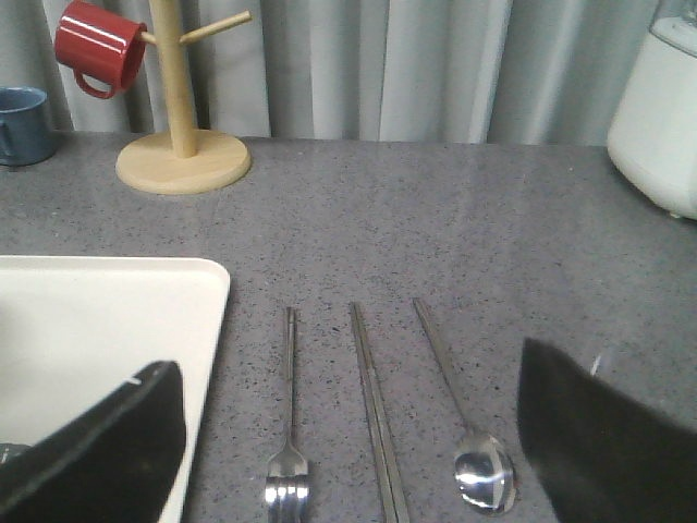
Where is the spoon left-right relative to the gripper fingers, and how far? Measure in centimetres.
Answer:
7.4 cm to the right.
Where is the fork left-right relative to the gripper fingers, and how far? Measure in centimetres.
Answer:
3.9 cm to the left.
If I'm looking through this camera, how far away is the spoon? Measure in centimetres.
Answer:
34.4 cm.
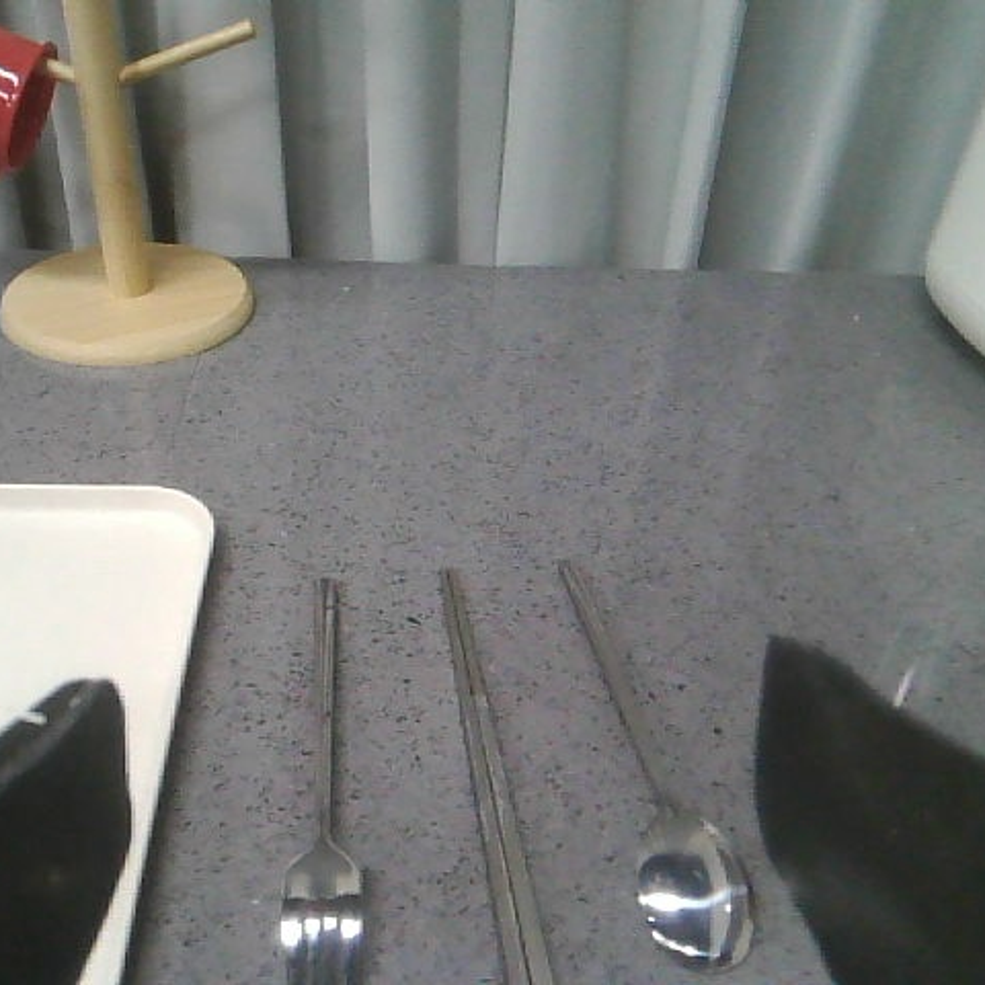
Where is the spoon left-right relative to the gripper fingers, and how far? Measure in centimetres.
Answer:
7.4 cm to the right.
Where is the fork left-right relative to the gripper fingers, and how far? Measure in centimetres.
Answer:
3.9 cm to the left.
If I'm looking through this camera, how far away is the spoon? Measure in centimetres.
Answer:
34.4 cm.
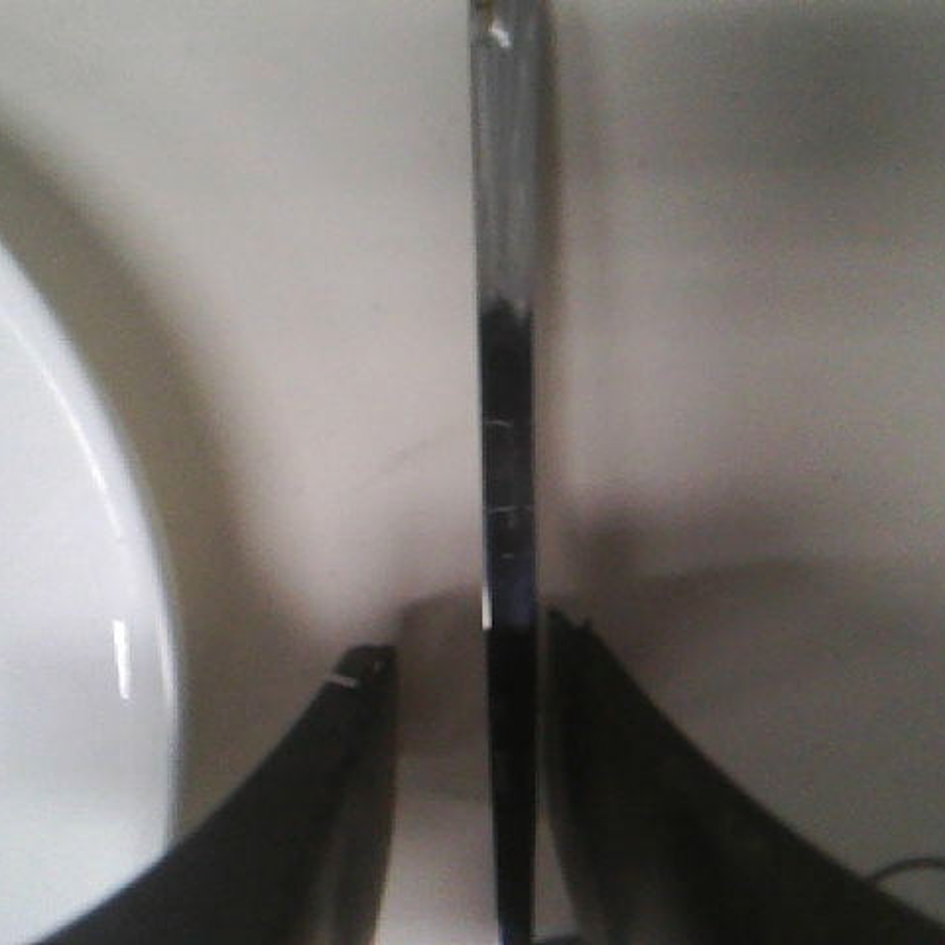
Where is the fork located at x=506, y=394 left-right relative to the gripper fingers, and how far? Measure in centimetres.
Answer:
0.3 cm to the right.
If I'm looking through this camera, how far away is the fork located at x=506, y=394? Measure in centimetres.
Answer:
12.5 cm.
